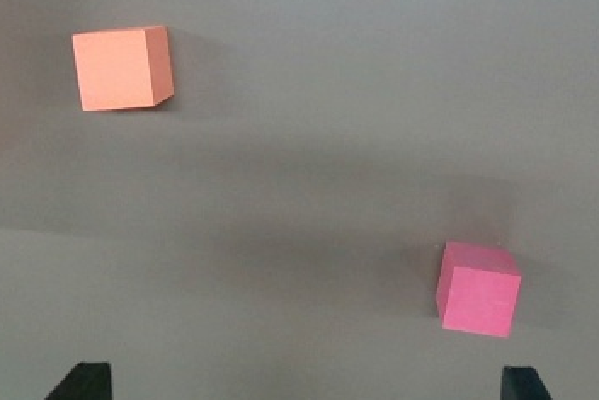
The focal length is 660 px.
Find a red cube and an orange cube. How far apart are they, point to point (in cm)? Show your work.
Red cube: pixel (477, 288), depth ≈ 56.3 cm
Orange cube: pixel (123, 68), depth ≈ 52.1 cm
Difference in the image plane ≈ 34.2 cm
Depth difference = 56.3 - 52.1 = 4.2 cm
Straight-line distance = sqrt(difference in the image plane^2 + depth difference^2) = sqrt(34.2^2 + 4.2^2) = 34.5 cm
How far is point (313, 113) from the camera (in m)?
0.590
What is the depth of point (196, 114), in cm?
59.2
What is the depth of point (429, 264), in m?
0.619
